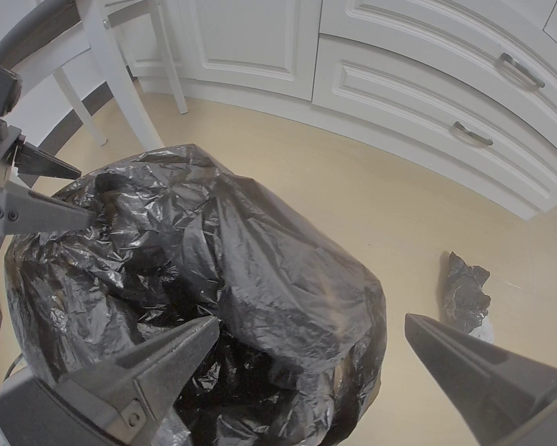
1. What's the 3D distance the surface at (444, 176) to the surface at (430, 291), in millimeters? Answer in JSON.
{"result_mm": 345}
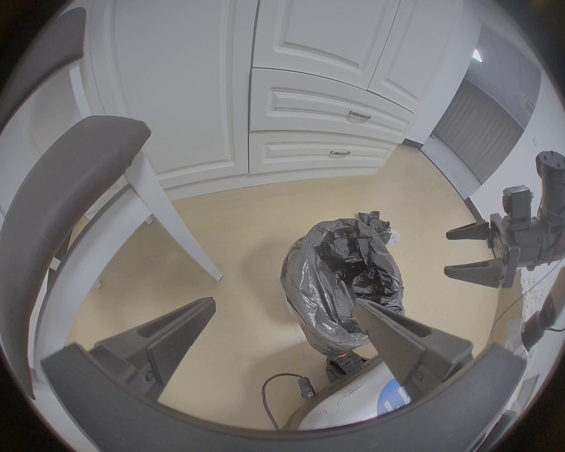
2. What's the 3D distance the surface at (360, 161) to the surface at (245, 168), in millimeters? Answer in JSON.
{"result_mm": 583}
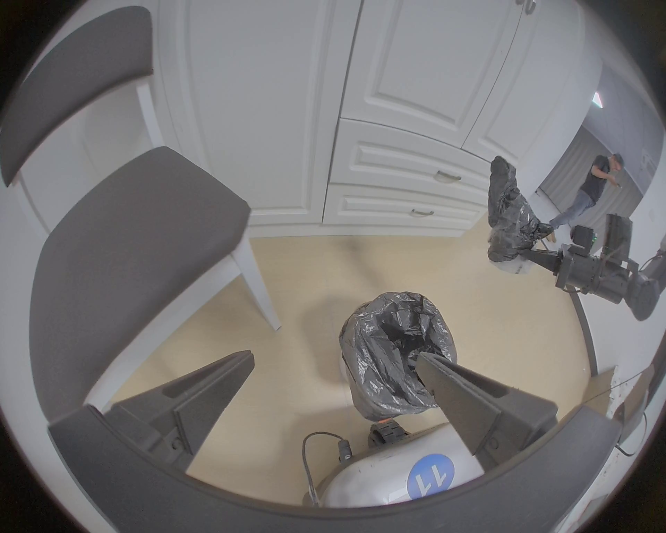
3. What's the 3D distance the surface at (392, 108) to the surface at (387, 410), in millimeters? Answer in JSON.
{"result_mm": 626}
